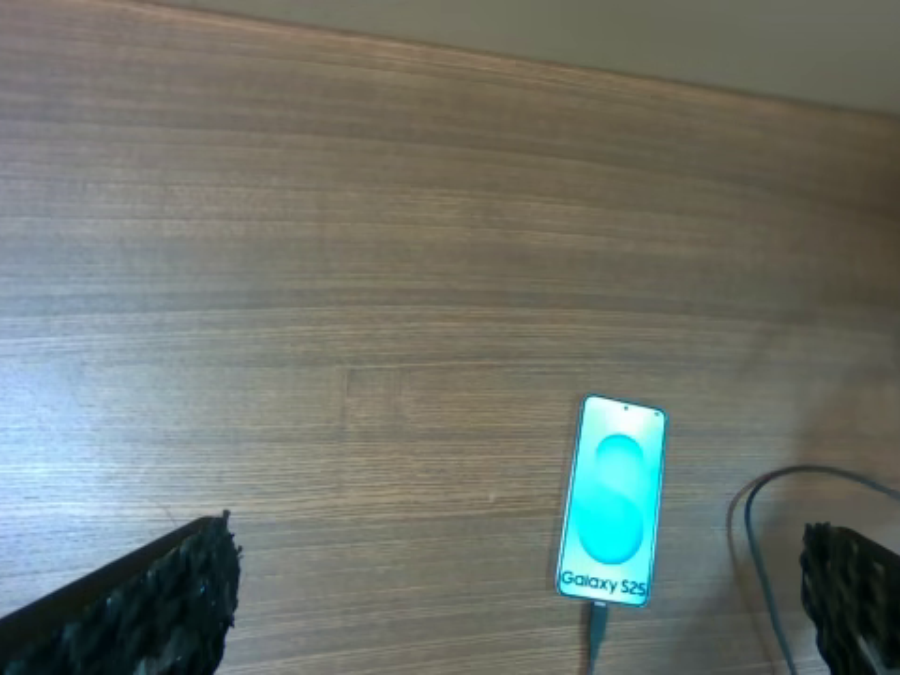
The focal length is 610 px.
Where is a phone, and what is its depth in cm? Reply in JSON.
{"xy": [615, 486], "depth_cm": 45.3}
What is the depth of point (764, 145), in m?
0.588
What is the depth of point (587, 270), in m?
0.502
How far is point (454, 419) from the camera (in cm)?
44.2
